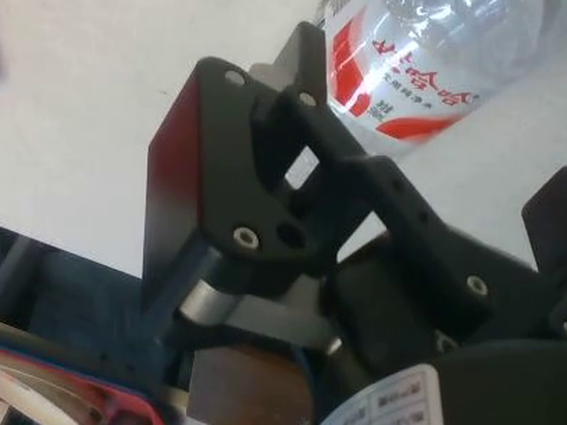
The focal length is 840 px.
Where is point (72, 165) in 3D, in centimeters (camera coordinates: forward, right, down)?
(55.4, -13.5, -3.0)

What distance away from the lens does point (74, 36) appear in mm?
429

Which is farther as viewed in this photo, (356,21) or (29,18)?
(29,18)

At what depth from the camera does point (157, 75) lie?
0.432 meters

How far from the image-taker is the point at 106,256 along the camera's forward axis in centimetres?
67.4

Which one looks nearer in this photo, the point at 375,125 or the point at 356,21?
the point at 356,21

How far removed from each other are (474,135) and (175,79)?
15.2cm

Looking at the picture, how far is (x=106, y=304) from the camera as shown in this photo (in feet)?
9.432

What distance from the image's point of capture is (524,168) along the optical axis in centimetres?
39.1

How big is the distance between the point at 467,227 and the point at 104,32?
0.211m

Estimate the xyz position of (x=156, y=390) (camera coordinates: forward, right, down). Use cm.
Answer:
(125.6, -18.7, 26.3)

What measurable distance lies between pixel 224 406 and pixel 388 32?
2.945 feet

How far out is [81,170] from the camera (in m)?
0.556

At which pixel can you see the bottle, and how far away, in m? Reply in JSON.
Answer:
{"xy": [456, 15], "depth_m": 0.245}

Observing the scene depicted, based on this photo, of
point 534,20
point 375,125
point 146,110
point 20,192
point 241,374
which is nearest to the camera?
point 534,20

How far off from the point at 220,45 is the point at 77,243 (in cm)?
32.4

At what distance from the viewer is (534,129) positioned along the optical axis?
0.365 m

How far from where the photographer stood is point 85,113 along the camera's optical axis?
0.491 metres
